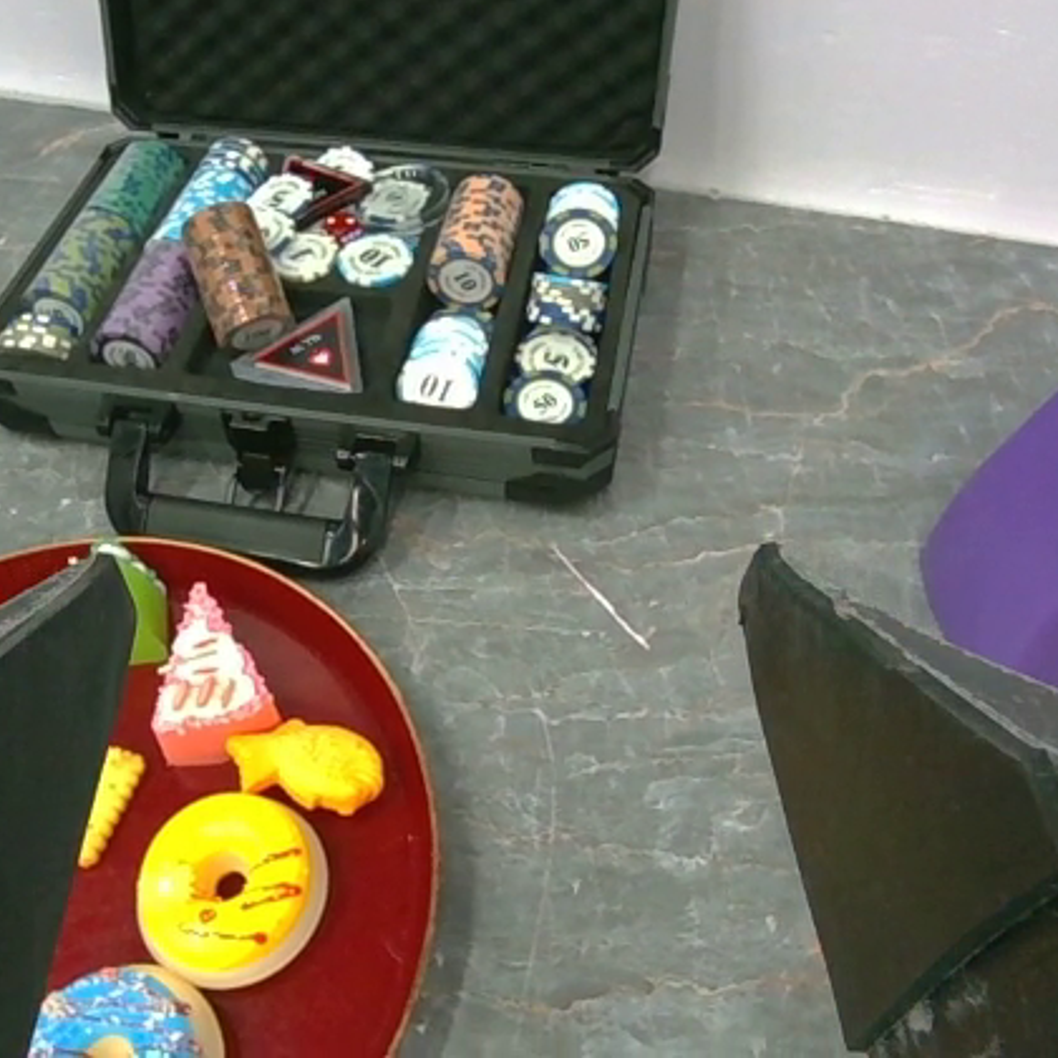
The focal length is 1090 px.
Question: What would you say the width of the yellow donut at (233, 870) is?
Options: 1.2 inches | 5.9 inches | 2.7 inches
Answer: 2.7 inches

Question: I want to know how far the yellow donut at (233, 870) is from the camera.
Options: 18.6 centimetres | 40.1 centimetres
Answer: 40.1 centimetres

